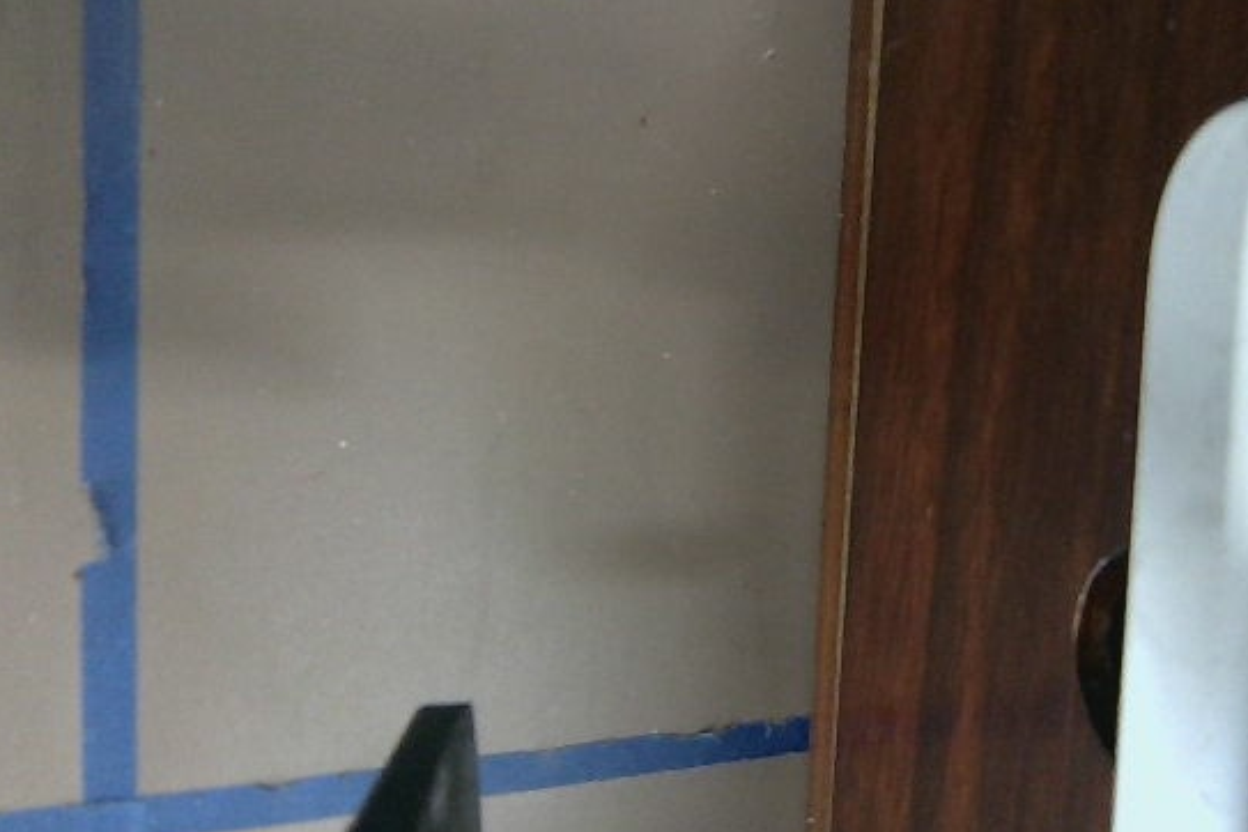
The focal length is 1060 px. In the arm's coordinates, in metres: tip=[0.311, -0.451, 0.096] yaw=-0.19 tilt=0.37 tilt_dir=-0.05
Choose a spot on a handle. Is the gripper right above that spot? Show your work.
Handle: pixel (1207, 465)
Spot straight below the gripper: (620, 556)
Gap right in the image ≈ 0.023 m
Gap up in the image ≈ 0.045 m
Image right, in the arm's axes = (cos(yaw), sin(yaw)) = (cos(-0.19), sin(-0.19)) = (0.982, -0.189)
Image up, in the arm's axes = (-sin(yaw), cos(yaw)) = (0.189, 0.982)
Move = gap right × image right + gap up × image up = 0.023 × (0.982, -0.189) + 0.045 × (0.189, 0.982) = (0.031, 0.040) m
Goal = tip + move = (0.311, -0.451) + (0.031, 0.040) = (0.342, -0.411) m
Distance to move = √(0.031² + 0.040²) = 0.051 m
Lined up (within 0.02 m)? 0.051 ≥ 0.02, so no
